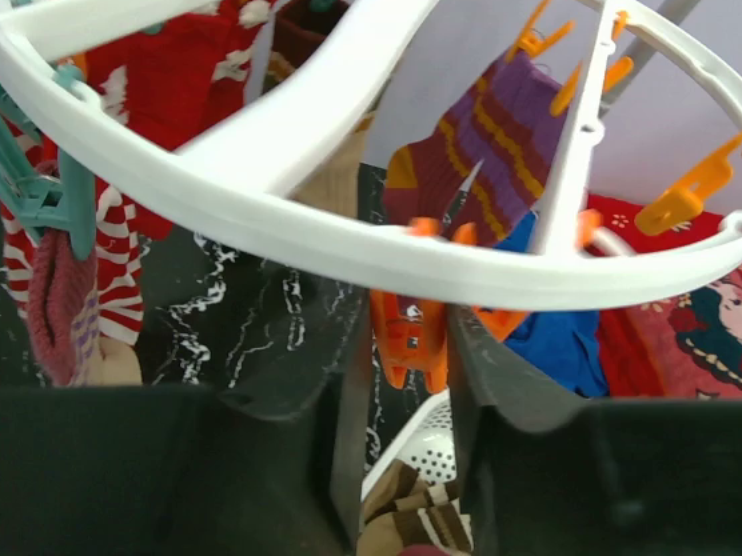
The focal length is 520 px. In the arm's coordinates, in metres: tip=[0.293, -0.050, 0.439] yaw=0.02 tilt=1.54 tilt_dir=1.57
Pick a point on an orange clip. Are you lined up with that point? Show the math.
Orange clip: pixel (415, 336)
Where the gripper would land, going straight down: (216, 536)
Offset right in the picture ≈ 0.001 m
Offset up in the picture ≈ -0.009 m, ignoring height (the point only appears above the landing spot because of the viewpoint)
Picture right, in the arm's axes = (cos(yaw), sin(yaw)) = (cos(0.02), sin(0.02)) = (1.000, 0.020)
Picture up, in the arm's axes = (-sin(yaw), cos(yaw)) = (-0.020, 1.000)
Move = offset right * picture right + offset up * picture up = 0.001 * (1.000, 0.020) + (-0.009) * (-0.020, 1.000) = (0.001, -0.009) m
Target = tip + move = (0.293, -0.050) + (0.001, -0.009) = (0.294, -0.059) m
Distance to move = sqrt(0.001^2 + (-0.009)^2) = 0.009 m
Lined up (within 0.02 m)? 0.009 < 0.02, so yes
